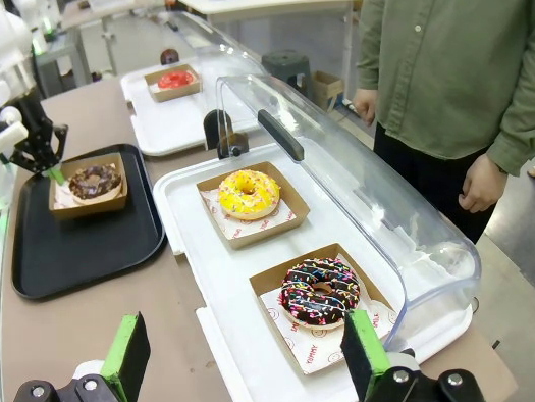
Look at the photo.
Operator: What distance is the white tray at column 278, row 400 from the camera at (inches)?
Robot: Approx. 14.0 in.
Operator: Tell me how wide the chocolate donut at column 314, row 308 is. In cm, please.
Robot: Approx. 9.2 cm.
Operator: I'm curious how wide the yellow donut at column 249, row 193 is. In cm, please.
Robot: Approx. 8.9 cm.
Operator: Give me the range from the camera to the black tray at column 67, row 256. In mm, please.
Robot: Approx. 518 mm.
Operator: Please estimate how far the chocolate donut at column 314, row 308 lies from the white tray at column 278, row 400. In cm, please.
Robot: Approx. 11.1 cm.
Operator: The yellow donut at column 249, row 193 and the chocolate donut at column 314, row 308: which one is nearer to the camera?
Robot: The chocolate donut.
